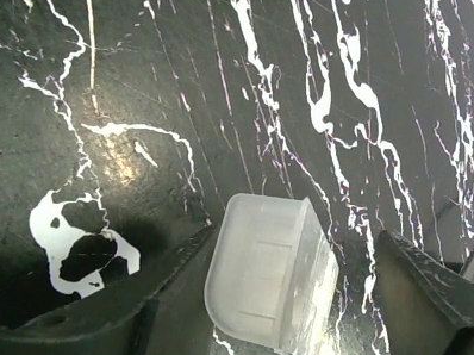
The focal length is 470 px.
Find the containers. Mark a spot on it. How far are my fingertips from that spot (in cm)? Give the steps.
Where the fingertips would meet: at (298, 241), depth: about 14.9 cm
Containers: at (267, 278), depth: about 13.4 cm
Forward = object depth - fingertip depth = 13.4 - 14.9 = -1.5 cm
Right of the fingertips: about -0.9 cm
Down from the fingertips: about 0.9 cm
Total distance = sqrt(forward^2 + right^2 + down^2) = sqrt((-1.5)^2 + (-0.9)^2 + 0.9^2) = 2.0 cm
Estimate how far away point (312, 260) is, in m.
0.152
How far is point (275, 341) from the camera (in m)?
0.131
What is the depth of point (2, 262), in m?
0.114
